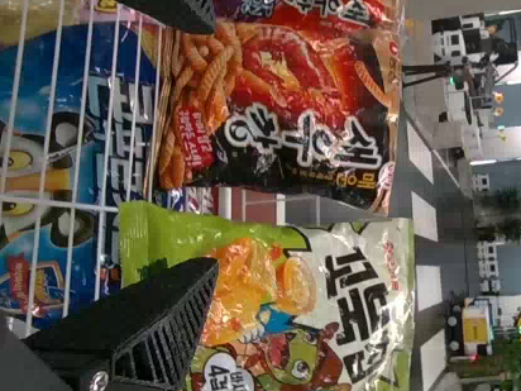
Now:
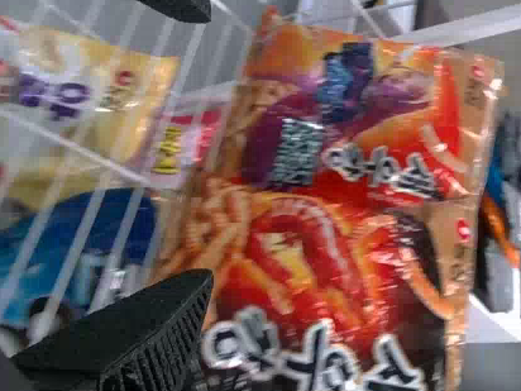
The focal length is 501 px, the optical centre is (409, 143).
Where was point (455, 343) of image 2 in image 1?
[394, 121]
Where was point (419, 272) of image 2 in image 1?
[369, 76]
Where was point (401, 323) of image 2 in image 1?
[360, 109]
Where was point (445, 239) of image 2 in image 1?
[383, 55]
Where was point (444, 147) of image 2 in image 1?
out of view
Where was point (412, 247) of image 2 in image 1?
[362, 59]
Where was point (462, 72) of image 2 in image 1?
out of view
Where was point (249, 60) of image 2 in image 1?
out of view
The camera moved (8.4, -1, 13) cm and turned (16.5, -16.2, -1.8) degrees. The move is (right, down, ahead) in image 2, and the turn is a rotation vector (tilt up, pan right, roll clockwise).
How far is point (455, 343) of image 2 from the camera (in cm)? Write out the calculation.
Same point in image 1: (394, 121)
Lens distortion: small
With the camera's turn undone = (394, 121) rotated by (-16.5, 16.2, 1.8) degrees = (540, 272)
Shift in x = 540 - 455 = 85 px
Pixels from centre = 540 - 409 = 131 px
Depth = (focal length × move right - pixels from centre × move ahead) / shift = (501 × 8.4 - 131 × 13) / 85 = (4208.4 - 1703) / 85 = 2505.4 / 85 = 29.5 cm
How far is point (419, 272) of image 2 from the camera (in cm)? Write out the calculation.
Same point in image 1: (369, 76)
Lens distortion: small
With the camera's turn undone = (369, 76) rotated by (-16.5, 16.2, 1.8) degrees = (513, 223)
Shift in x = 513 - 419 = 94 px
Pixels from centre = 513 - 409 = 104 px
Depth = (focal length × move right - pixels from centre × move ahead) / shift = (501 × 8.4 - 104 × 13) / 94 = (4208.4 - 1352) / 94 = 2856.4 / 94 = 30.4 cm
